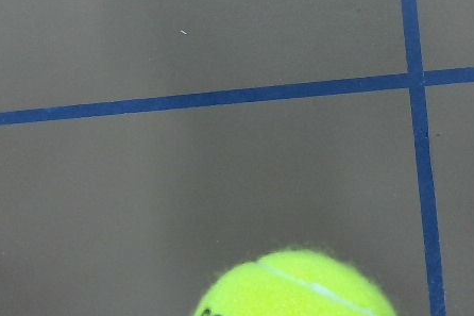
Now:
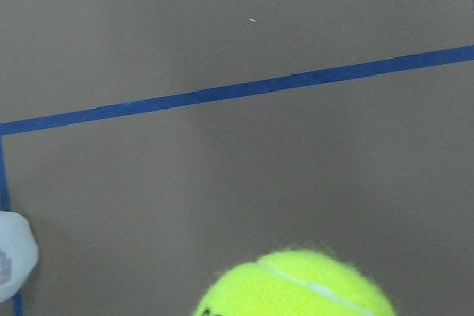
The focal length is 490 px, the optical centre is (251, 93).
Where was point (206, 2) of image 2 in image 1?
[138, 9]
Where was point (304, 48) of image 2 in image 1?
[234, 64]
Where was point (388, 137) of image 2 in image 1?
[311, 161]
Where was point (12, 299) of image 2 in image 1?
out of view
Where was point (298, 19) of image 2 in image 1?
[230, 34]
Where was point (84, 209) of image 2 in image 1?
out of view
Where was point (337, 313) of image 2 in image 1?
moved
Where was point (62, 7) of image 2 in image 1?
out of view
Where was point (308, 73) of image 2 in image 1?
[236, 90]
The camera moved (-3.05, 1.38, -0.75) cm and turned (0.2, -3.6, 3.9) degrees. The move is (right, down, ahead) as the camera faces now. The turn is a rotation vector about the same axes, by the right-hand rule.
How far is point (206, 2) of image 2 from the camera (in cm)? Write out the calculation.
Same point in image 1: (138, 9)
Lens distortion: small
Without the rotation = (138, 9) rotated by (-0.2, 3.6, -3.9) degrees = (165, 19)
Parallax in x = 165 − 206 = -41 px
Pixels from centre = 165 − 251 = -86 px
Depth = (focal length × move right − pixels from centre × move ahead) / parallax = (490 × (-3.05) − (-86) × (-0.75)) / (-41) = (-1494.5 − 64.5) / (-41) = -1559 / (-41) = 38.0 cm
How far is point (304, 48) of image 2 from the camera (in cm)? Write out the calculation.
Same point in image 1: (234, 64)
Lens distortion: small
Without the rotation = (234, 64) rotated by (-0.2, 3.6, -3.9) degrees = (263, 66)
Parallax in x = 263 − 304 = -41 px
Pixels from centre = 263 − 251 = 12 px
Depth = (focal length × move right − pixels from centre × move ahead) / parallax = (490 × (-3.05) − 12 × (-0.75)) / (-41) = (-1494.5 − (-9)) / (-41) = -1485.5 / (-41) = 36.2 cm
